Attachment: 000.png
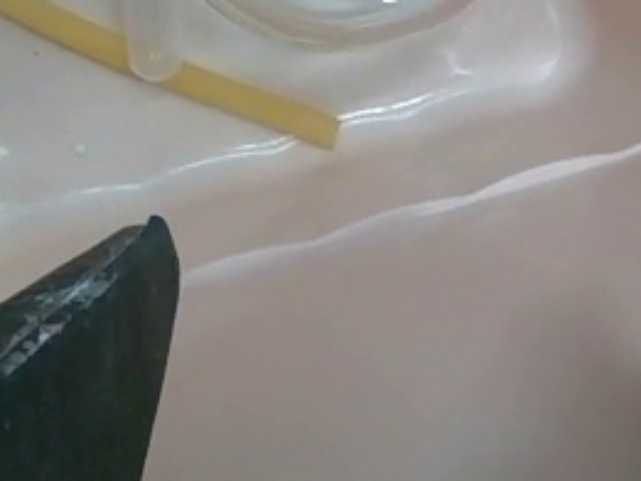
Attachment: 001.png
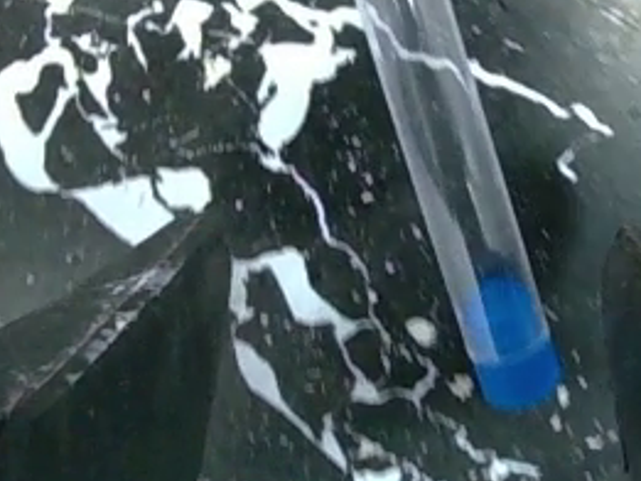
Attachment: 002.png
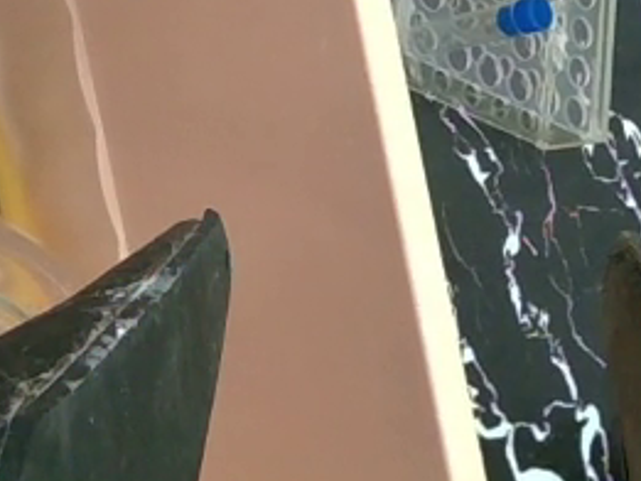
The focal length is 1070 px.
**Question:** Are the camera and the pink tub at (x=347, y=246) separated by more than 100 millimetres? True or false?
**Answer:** True

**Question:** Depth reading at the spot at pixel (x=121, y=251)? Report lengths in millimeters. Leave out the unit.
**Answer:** 298

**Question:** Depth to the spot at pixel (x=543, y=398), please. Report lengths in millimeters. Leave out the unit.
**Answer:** 480

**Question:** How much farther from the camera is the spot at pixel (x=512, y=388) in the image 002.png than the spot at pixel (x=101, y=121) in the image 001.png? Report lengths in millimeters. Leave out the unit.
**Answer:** 308

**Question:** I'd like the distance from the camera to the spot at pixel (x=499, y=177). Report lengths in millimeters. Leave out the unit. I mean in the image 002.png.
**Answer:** 469

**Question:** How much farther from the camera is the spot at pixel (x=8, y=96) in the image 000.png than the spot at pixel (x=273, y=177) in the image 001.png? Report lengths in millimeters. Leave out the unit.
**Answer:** 79

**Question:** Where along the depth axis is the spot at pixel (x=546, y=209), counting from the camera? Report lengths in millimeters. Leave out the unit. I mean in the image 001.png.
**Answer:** 161

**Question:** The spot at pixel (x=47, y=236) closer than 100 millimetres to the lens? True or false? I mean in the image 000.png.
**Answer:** False

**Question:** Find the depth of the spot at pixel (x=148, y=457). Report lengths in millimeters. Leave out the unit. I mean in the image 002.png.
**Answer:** 118

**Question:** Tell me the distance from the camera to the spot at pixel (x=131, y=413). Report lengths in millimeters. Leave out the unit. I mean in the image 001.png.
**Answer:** 110

